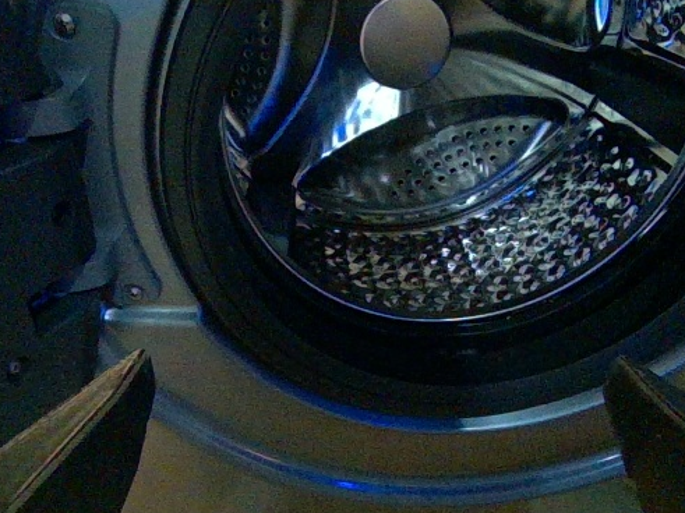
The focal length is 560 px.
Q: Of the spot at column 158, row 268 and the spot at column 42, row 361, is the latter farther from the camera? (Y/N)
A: N.
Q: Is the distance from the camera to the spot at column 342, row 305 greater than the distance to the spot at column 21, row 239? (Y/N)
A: Y.
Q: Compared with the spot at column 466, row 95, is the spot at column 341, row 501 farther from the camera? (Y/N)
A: N.
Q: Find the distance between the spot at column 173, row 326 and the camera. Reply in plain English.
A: Approximately 32.1 cm.
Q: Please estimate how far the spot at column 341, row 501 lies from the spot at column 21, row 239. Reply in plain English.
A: About 29.4 cm apart.
